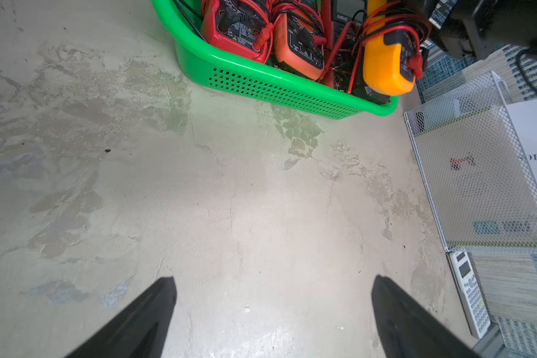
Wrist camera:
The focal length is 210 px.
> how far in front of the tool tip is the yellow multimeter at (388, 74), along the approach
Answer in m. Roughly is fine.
0.14 meters
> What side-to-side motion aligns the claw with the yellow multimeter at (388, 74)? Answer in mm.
right: 103 millimeters
